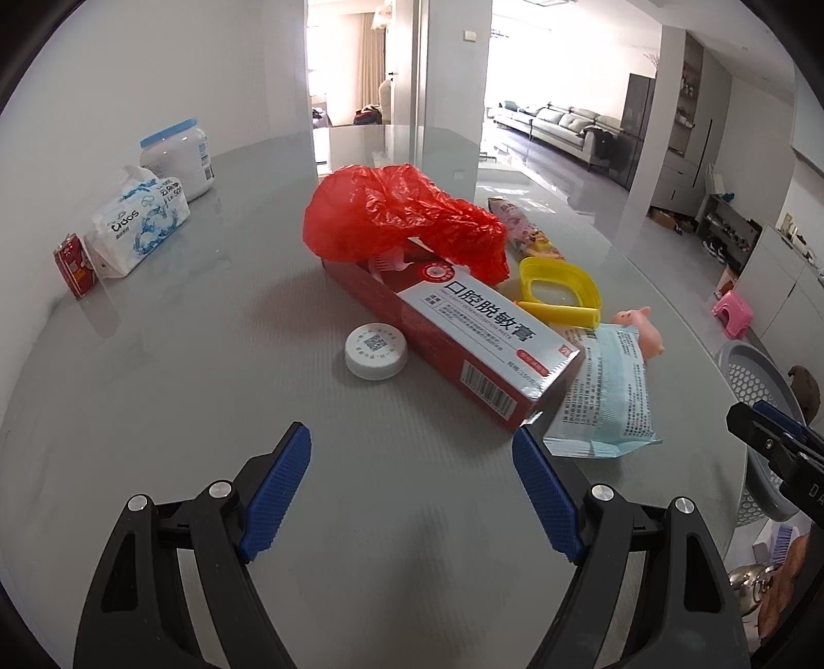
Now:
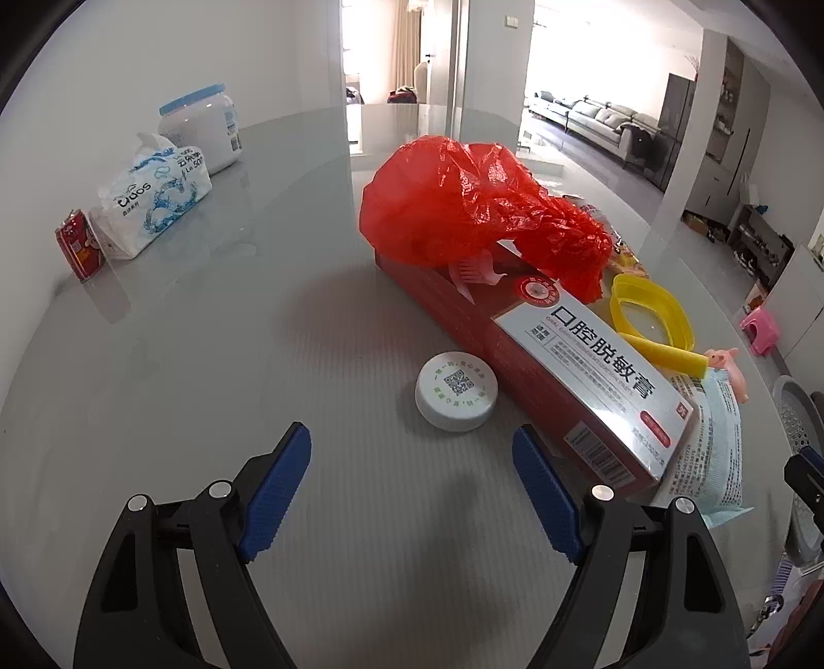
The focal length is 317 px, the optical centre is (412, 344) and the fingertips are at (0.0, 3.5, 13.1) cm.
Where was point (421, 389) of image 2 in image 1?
[348, 350]
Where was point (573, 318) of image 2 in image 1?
[464, 288]
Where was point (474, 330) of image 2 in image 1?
[387, 305]
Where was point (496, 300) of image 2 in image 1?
[401, 281]
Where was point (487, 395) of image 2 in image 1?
[396, 350]
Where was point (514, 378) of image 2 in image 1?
[418, 337]
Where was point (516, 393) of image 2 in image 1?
[421, 349]
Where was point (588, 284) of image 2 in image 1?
[490, 265]
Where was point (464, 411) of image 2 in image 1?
[378, 362]
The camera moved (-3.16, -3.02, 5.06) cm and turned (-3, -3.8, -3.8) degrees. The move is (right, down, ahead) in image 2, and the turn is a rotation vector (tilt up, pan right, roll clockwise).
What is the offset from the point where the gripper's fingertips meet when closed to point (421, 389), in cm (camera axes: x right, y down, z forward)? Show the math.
Same point in image 1: (348, 350)
Lens distortion: small
Corrected for the turn = (348, 350) rotated by (3, 3.8, 3.8) degrees = (370, 330)
Shift in y = 330 - 389 = -59 px
Pixels from centre = 330 - 344 = -14 px
Depth = (focal length × move down - pixels from centre × move ahead) / shift = (317 × (-3.02) - (-14) × 5.06) / (-59) = (-957.34 - (-70.84)) / (-59) = -886.5 / (-59) = 15.0 cm
Right of the camera = (x - centre x) × depth / focal length = (421 - 412) × 15.0 / 317 = 0.4 cm
Down from the camera = (y - centre y) × depth / focal length = (389 - 344) × 15.0 / 317 = 2.1 cm
From the fingertips = (right, down, depth) - fingertips = (0.4, 2.1, 15.0) - (0.0, 3.5, 13.1) = (0.4, -1.4, 1.9) cm
Would closing now pinch that exact spot? no
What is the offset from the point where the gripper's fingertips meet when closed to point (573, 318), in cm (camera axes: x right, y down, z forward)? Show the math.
Same point in image 1: (464, 288)
Lens distortion: too large to triangulate
Estimated depth ≈ 14.2 cm
Right of the camera ≈ 8.0 cm
Down from the camera ≈ -1.3 cm
From the fingertips = (right, down, depth) - fingertips = (8.0, -1.3, 14.2) - (0.0, 3.5, 13.1) = (8.0, -4.8, 1.1) cm
Would closing now pinch that exact spot? no
